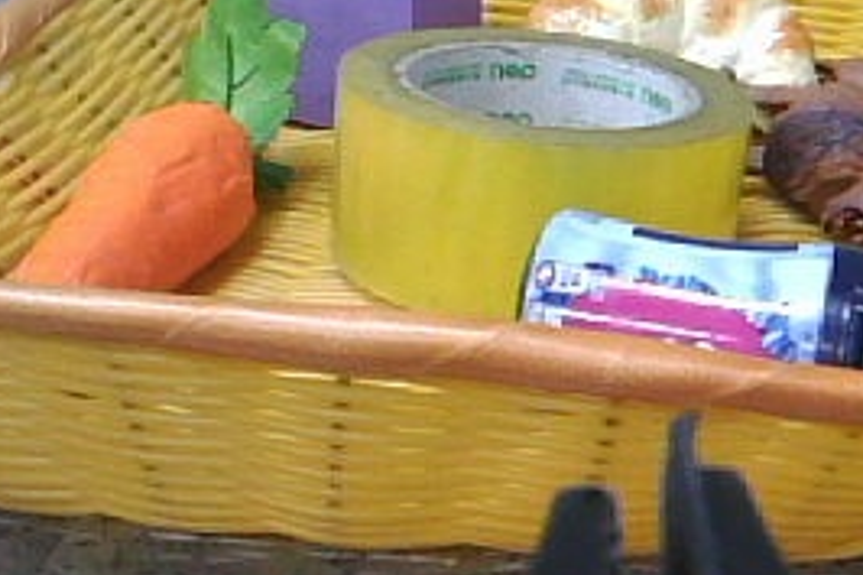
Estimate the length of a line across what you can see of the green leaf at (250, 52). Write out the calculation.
Actual size ≈ 3.2 cm
Edges: (203, 31), (298, 74)
Apparent size = sqrt((298 - 203)^2 + (74 - 31)^2) = 104 px
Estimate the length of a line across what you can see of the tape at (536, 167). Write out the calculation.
Actual size ≈ 10.3 cm
Edges: (336, 159), (740, 192)
Apparent size = sqrt((740 - 336)^2 + (192 - 159)^2) = 405 px
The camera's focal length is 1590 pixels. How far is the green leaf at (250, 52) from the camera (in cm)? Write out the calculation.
Depth = focal length * actual size / apparent size = 1590 * 3.2 / 104 = 48.9 cm
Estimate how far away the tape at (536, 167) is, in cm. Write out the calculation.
Depth = focal length * actual size / apparent size = 1590 * 10.3 / 405 = 40.4 cm
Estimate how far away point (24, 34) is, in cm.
44.3
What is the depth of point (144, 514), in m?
0.301
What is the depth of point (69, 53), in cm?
46.2
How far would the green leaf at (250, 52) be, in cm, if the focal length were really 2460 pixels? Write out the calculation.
Depth = focal length * actual size / apparent size = 2460 * 3.2 / 104 = 75.7 cm
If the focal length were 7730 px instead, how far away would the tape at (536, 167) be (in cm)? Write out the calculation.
Depth = focal length * actual size / apparent size = 7730 * 10.3 / 405 = 196.6 cm
